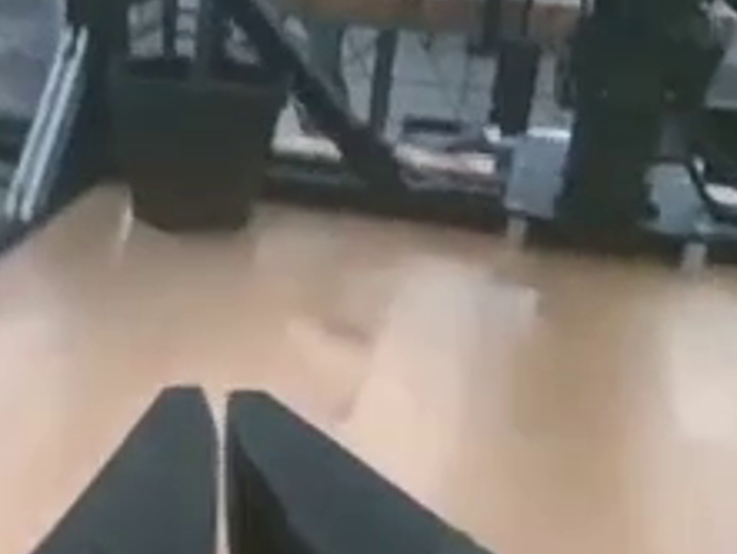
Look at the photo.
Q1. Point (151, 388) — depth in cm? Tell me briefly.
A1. Around 50.7 cm.

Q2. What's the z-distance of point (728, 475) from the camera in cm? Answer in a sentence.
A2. That's 49.3 cm.

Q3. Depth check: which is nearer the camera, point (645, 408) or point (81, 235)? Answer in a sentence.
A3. Point (645, 408) is closest.

